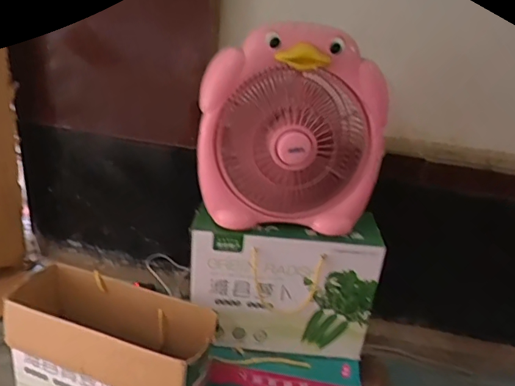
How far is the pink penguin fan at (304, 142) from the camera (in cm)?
86.5
